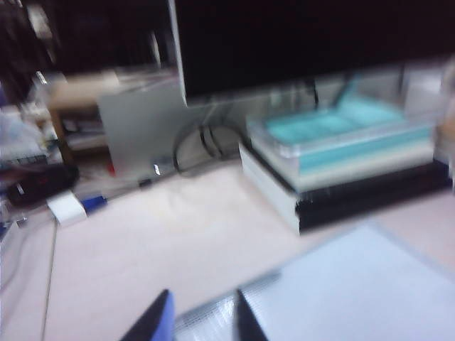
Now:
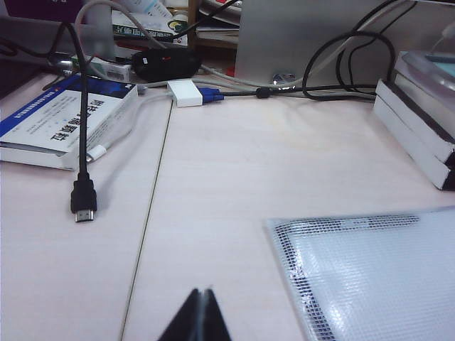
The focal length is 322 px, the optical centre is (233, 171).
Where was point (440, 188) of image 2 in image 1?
[298, 235]
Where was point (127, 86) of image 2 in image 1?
[5, 225]
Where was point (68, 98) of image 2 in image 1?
out of view
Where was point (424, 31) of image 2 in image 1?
[260, 102]
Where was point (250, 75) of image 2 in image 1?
[131, 170]
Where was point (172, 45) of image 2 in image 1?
[47, 166]
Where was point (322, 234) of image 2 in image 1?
[205, 321]
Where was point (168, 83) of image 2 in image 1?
[49, 206]
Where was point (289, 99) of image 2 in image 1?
[171, 184]
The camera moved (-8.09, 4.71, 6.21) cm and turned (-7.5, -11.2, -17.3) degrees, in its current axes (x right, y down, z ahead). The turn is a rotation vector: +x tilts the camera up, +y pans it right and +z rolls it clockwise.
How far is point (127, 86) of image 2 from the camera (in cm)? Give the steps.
Same point in image 1: (5, 225)
Lens distortion: small
With the camera's turn undone = (5, 225) rotated by (7.5, 11.2, 17.3) degrees = (89, 126)
Disparity in y = 126 − 86 = 40 px
Pixels from centre = 126 − 171 = -45 px
Depth = (focal length × move down − pixels from centre × move ahead) / disparity = (322 × 4.71 − (-45) × 6.21) / 40 = (1516.62 − (-279.45)) / 40 = 1796.07 / 40 = 44.9 cm
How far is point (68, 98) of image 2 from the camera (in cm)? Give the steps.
Same point in image 1: out of view, so can't triangulate
Estimated depth ≈ 40.1 cm
